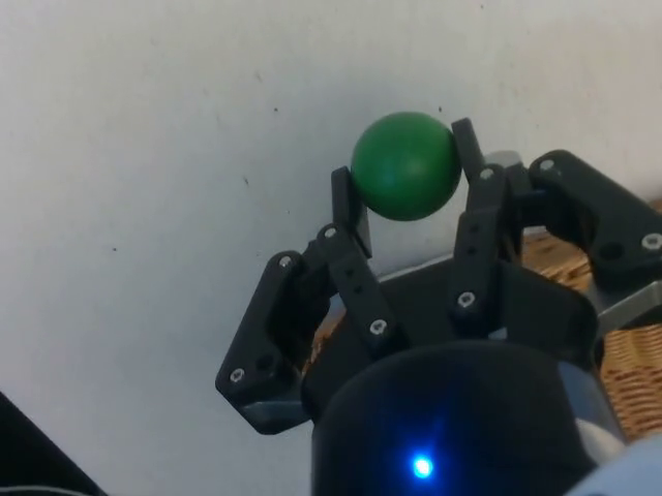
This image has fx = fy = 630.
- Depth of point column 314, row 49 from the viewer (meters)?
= 0.336
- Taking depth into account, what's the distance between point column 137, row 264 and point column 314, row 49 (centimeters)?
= 20.2
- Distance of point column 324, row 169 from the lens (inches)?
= 15.1
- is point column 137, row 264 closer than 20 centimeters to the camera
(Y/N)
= N
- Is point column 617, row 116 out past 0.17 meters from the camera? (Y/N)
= Y
